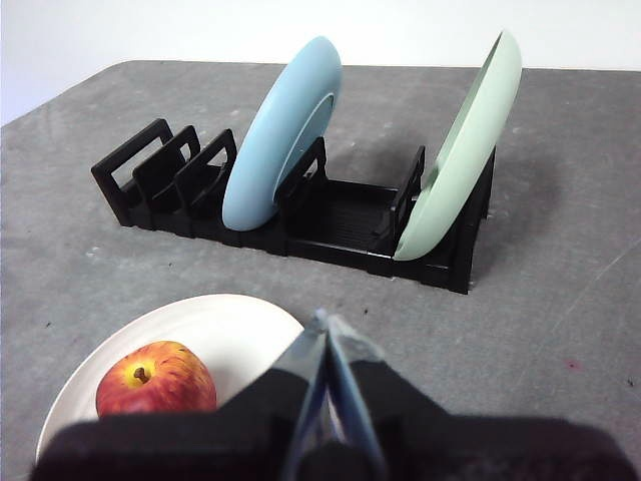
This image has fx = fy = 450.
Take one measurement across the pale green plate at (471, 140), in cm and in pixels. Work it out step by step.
Actual size ≈ 17.0 cm
Edge pixels: (413, 259), (517, 45)
Size in pixels = √((517 − 413)² + (259 − 45)²) = 238 px
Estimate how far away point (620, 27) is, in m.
0.628
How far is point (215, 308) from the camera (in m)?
0.388
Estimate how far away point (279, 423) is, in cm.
6.5
